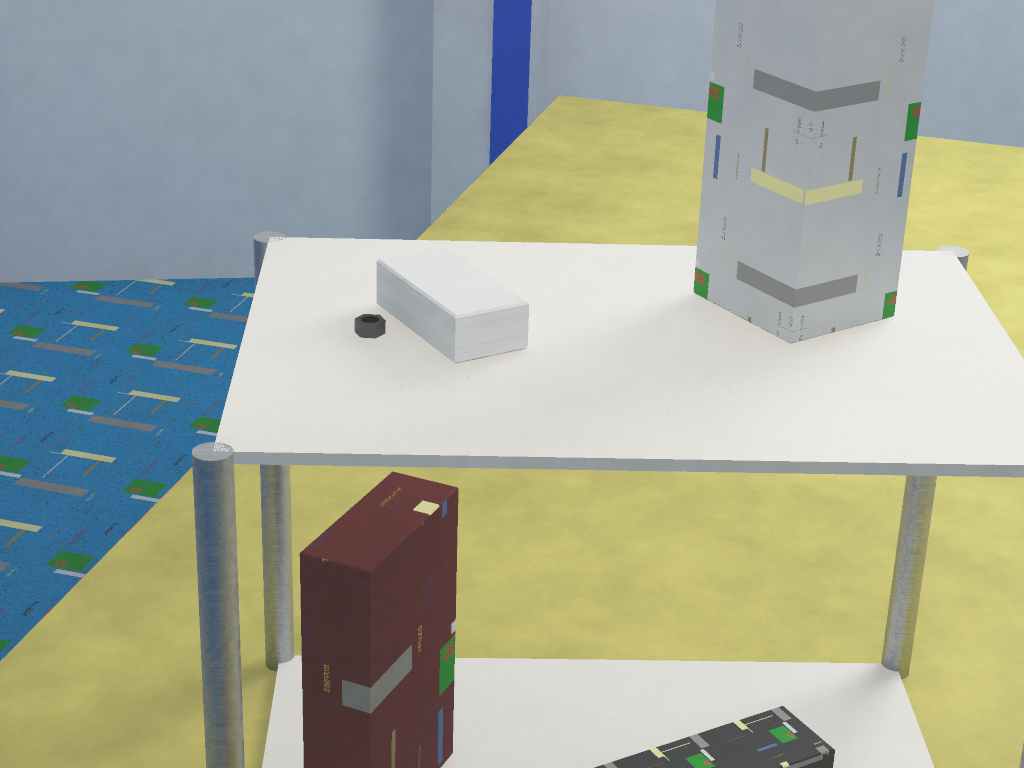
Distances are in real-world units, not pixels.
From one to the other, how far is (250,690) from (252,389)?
0.312m

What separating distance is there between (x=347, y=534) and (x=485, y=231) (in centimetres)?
89.7

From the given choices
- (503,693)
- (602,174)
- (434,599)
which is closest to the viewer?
(434,599)

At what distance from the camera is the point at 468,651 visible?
112.2 cm

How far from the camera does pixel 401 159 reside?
3.353 m

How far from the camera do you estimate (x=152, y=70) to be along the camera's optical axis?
10.584 feet

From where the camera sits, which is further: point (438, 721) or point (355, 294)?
point (438, 721)

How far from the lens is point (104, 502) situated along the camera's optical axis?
2633 millimetres

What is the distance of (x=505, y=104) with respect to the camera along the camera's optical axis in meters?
3.085

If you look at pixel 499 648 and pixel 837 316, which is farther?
pixel 499 648

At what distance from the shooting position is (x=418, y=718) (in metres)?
0.964

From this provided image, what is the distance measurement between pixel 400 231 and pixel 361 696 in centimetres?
254.5

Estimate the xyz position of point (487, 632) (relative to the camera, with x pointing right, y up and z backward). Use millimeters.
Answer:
(-15, -151, -1141)

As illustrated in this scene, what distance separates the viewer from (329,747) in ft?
3.040

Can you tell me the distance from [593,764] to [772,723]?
100 millimetres

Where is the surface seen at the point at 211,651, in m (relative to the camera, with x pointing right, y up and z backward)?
(-0.127, -0.113, -0.798)

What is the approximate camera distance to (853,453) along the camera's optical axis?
78.3cm
